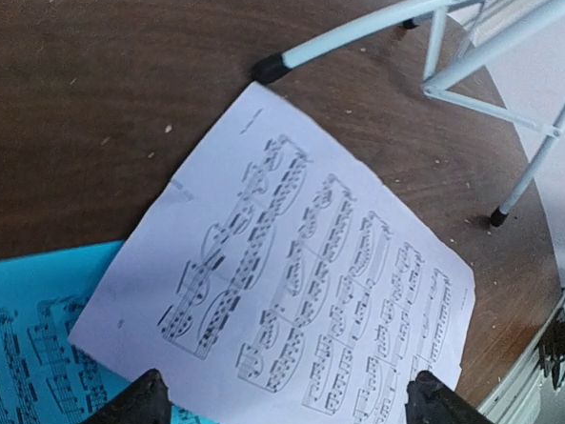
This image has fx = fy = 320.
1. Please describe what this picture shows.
A pale sheet of printed music lies partly over a blue one on a dark brown wooden surface, near a light blue frame with black-tipped legs.
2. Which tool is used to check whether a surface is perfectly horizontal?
A spirit level
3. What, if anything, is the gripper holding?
The gripper is not holding anything.
4. Estimate depth: the surface at x=77, y=122.
The surface at x=77, y=122 sits about 157 millimeters away.
5. Depth check: which is nearer the camera, the lilac page near x=287, y=273 or the surface at x=495, y=415?
The lilac page near x=287, y=273 is in front.
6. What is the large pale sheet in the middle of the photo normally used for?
Reading music while playing
7. Guess how far the surface at x=506, y=256 is from the lens.
366 millimeters or so.
8. Is the surface at x=54, y=188 nearer the camera than the surface at x=119, y=8, or is it the reverse?
The surface at x=54, y=188 is closer.
